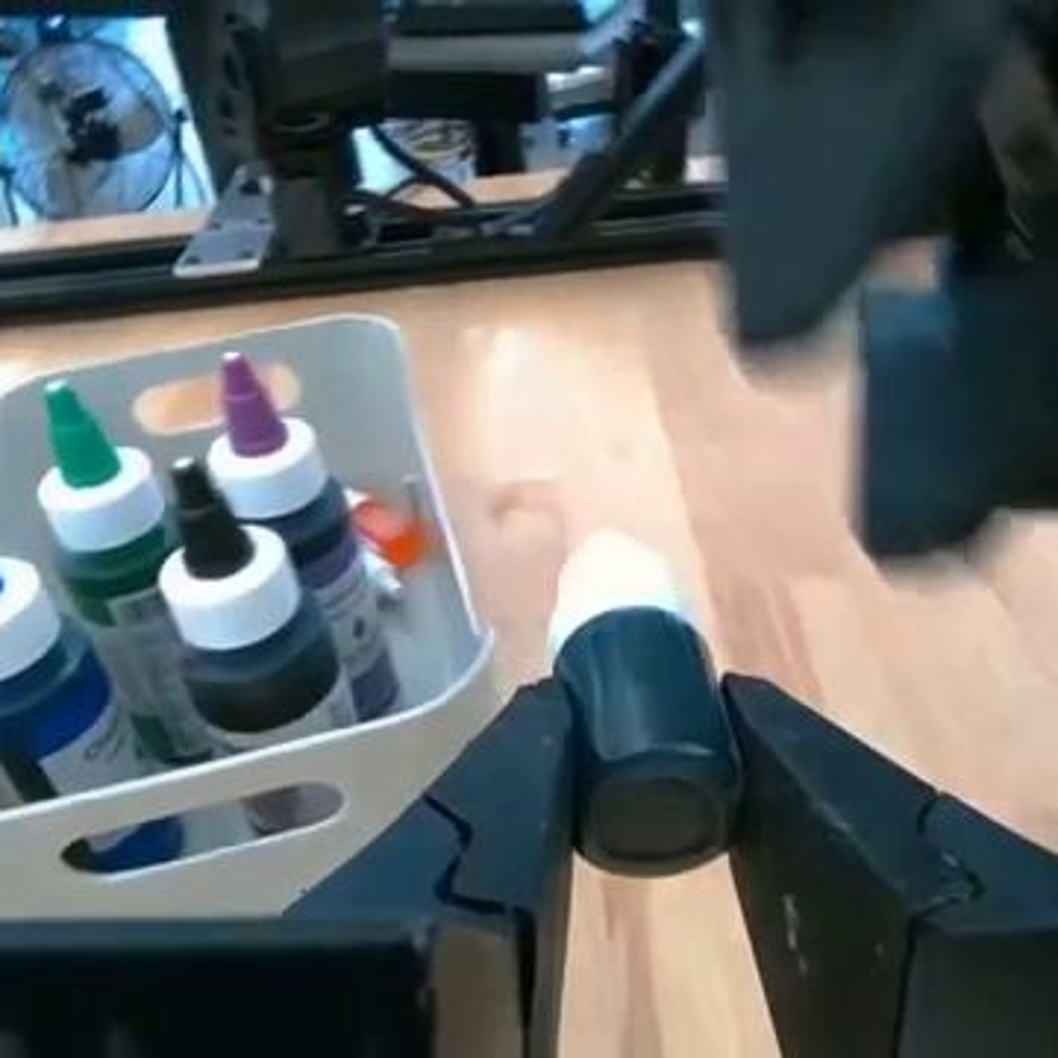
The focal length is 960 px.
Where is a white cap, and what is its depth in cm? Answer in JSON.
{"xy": [230, 612], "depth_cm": 20.2}
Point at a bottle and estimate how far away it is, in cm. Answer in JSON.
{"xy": [277, 483], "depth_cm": 24.0}
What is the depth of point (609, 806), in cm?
9.2
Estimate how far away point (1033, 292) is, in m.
0.146
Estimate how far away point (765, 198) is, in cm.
10.7
